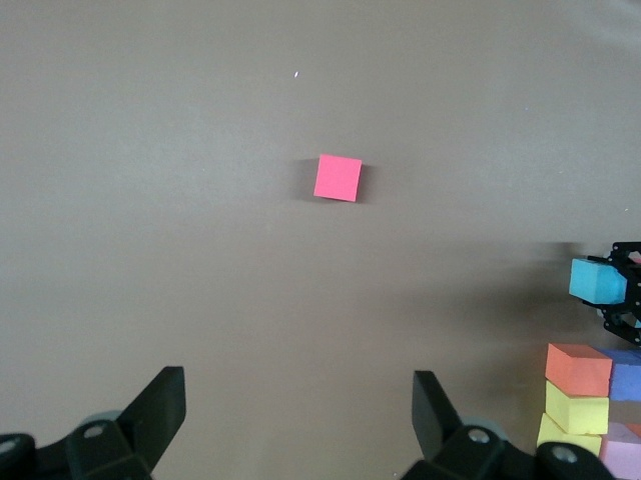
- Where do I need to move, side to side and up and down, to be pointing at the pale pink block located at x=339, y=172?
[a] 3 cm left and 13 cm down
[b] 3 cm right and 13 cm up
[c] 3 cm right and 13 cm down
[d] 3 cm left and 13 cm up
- b
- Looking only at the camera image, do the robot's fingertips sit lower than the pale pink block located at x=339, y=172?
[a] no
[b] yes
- b
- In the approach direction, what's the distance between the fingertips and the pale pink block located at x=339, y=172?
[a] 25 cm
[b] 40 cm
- b
